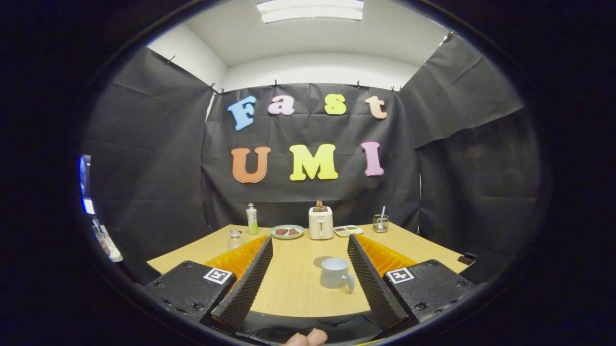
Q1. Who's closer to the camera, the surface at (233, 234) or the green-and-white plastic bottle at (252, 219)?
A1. The surface at (233, 234).

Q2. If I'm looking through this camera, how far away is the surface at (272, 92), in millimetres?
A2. 1155 mm.

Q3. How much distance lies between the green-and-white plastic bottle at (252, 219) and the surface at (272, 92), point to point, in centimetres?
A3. 118.6 cm.

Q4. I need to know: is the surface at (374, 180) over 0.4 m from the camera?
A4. Yes.

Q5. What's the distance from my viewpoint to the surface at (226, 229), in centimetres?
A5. 82.6 cm.

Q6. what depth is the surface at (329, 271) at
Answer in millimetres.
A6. 322 mm.

